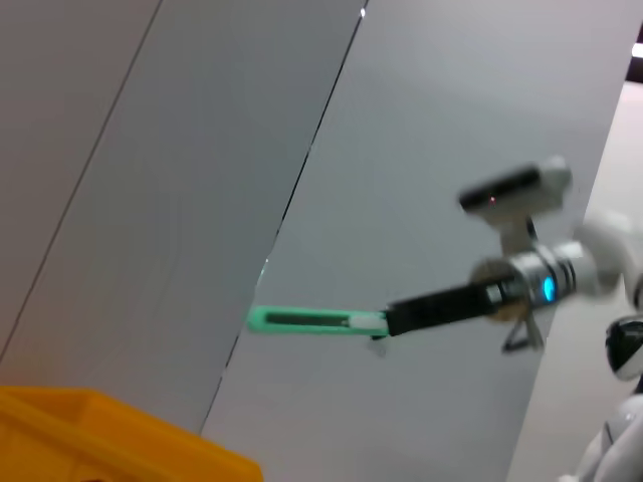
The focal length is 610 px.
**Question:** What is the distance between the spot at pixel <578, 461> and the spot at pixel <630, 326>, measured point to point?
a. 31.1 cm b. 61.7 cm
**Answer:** b. 61.7 cm

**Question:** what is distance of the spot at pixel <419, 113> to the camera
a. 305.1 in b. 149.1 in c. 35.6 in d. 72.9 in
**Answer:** c. 35.6 in

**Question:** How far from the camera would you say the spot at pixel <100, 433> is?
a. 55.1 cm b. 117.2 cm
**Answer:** a. 55.1 cm

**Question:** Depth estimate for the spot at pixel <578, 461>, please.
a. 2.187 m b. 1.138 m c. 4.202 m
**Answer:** a. 2.187 m

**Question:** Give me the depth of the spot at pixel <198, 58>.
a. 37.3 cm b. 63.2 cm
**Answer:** b. 63.2 cm

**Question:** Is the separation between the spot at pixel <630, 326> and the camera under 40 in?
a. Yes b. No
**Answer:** b. No

